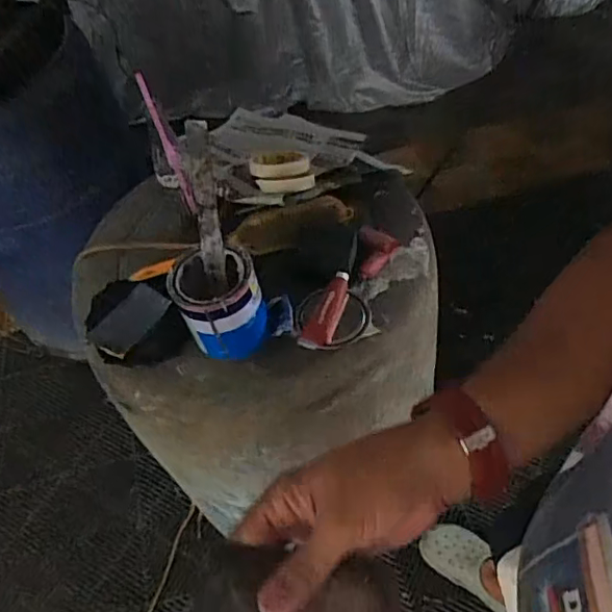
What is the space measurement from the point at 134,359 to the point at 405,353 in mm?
366

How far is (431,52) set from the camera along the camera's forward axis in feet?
7.68

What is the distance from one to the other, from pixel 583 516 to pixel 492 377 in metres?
0.10

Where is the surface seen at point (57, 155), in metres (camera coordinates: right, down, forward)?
(-0.582, -0.353, 1.404)

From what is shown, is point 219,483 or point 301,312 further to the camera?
point 219,483

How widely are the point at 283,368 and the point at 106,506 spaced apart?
1005mm

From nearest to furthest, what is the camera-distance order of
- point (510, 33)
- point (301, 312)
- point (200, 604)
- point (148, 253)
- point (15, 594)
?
1. point (200, 604)
2. point (301, 312)
3. point (148, 253)
4. point (15, 594)
5. point (510, 33)

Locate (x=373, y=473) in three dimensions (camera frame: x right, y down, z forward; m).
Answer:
(0.039, 0.097, 0.340)

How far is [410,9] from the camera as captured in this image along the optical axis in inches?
88.37

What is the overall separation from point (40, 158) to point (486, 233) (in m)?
1.43

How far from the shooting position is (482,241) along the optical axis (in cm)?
205.8

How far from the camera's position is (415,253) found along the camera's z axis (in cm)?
85.5

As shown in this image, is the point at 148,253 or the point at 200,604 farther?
the point at 148,253

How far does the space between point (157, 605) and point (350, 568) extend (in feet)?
4.21

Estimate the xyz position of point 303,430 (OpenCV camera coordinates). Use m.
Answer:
(-0.003, 0.174, 0.821)

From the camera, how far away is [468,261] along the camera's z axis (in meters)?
2.03

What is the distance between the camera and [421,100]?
95.99 inches

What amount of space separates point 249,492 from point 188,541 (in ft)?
2.27

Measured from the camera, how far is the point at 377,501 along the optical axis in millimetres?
337

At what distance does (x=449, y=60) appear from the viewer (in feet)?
7.81

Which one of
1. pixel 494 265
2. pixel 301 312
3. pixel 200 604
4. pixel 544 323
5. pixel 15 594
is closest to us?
pixel 200 604

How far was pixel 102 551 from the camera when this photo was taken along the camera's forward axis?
58.39 inches

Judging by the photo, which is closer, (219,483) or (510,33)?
(219,483)
